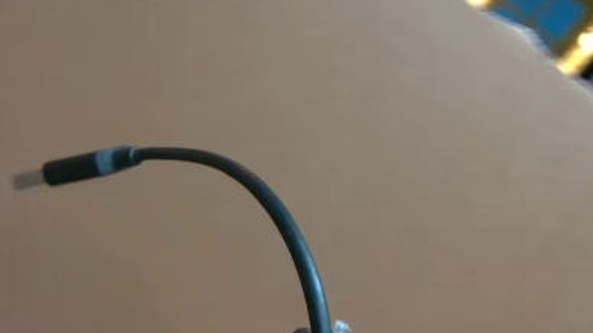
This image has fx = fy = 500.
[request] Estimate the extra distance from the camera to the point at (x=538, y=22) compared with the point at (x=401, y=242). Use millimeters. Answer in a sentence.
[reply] The point at (x=538, y=22) is 2069 mm farther back.
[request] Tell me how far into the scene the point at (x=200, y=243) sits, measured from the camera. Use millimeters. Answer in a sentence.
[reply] That's 572 mm.
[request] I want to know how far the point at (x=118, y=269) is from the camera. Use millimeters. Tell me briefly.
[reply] Looks like 591 mm.
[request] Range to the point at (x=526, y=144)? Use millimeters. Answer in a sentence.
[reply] That's 505 mm.
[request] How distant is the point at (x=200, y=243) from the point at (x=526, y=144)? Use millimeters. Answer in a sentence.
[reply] It comes to 373 mm.
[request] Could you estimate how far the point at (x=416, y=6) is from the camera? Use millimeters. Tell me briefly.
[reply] Maybe 469 mm.
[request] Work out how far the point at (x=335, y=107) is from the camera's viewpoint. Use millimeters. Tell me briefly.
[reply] About 508 mm.
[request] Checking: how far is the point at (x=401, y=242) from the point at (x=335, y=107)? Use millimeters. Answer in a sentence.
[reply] The distance is about 172 mm.
